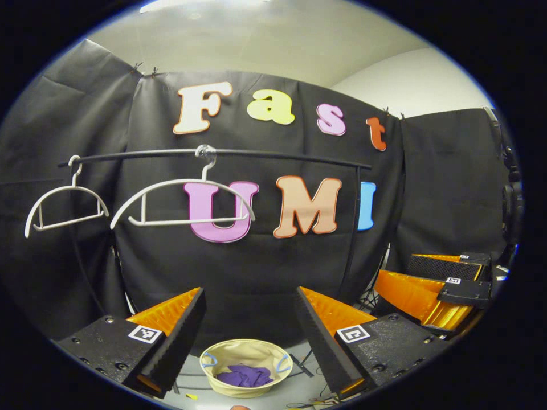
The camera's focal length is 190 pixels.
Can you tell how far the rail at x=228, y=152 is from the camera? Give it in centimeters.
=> 37.9cm.
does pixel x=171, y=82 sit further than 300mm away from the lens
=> Yes.
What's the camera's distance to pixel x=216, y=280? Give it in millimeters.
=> 683mm.
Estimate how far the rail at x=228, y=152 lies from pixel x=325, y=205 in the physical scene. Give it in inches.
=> 22.1in.
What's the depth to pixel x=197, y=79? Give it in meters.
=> 0.666m.
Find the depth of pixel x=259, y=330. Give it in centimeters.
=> 77.5cm.
